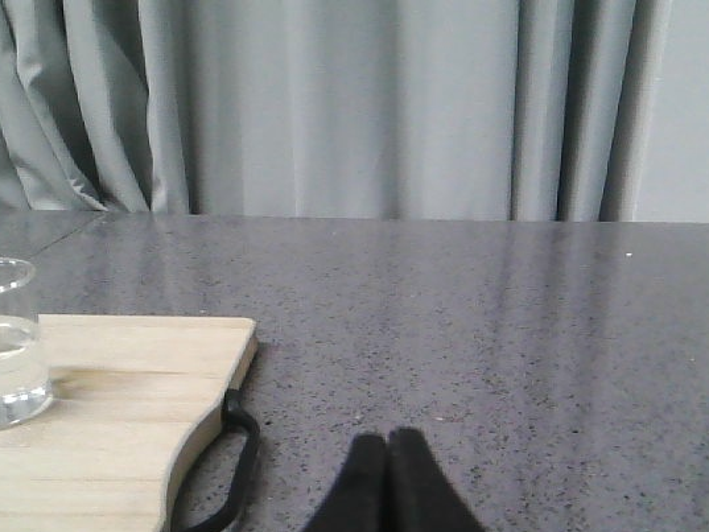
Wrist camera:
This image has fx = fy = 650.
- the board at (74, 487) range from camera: 23.5 cm
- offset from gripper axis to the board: Left 11.5 cm and down 7.4 cm
